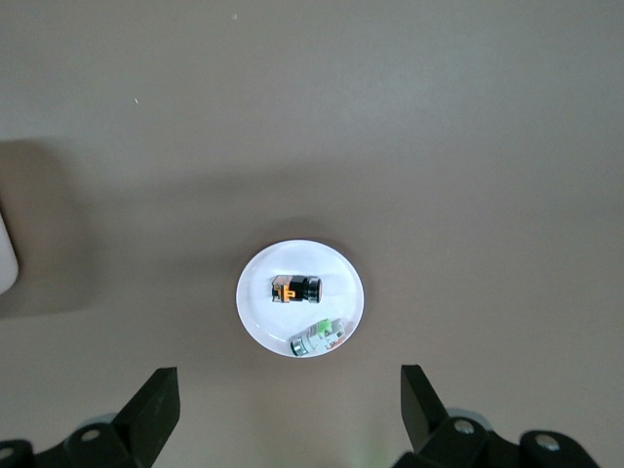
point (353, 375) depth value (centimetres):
59.6
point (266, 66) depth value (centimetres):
47.7
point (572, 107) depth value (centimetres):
48.4
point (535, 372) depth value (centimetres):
58.9
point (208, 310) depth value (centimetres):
57.1
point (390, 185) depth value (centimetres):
51.5
